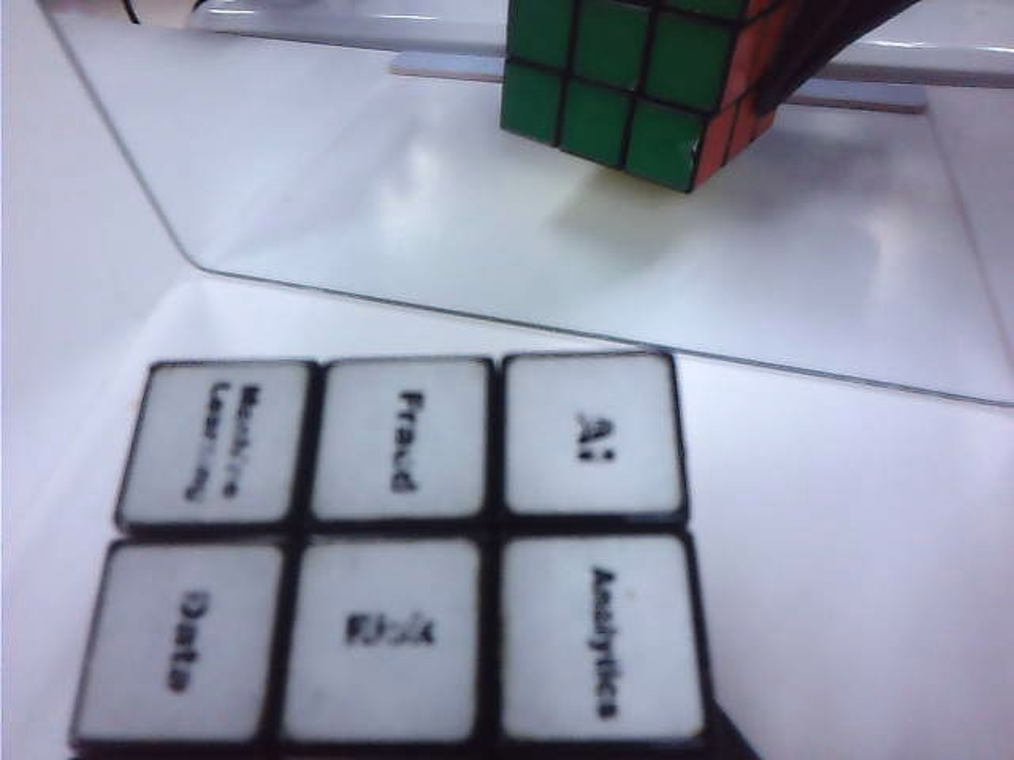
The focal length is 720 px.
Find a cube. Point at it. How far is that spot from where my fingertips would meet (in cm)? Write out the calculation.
Where the fingertips would meet: at (448, 658), depth ≈ 9.6 cm
Cube: at (642, 87), depth ≈ 16.6 cm
Ahead = object depth - fingertip depth = 16.6 - 9.6 = 7.0 cm
Right of the fingertips ≈ 3.8 cm
Down from the fingertips ≈ -10.4 cm
Total distance = sqrt(ahead^2 + right^2 + down^2) = sqrt(7.0^2 + 3.8^2 + (-10.4)^2) = 13.1 cm
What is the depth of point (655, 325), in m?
0.166
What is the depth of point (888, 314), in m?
0.160
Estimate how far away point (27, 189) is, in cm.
21.6
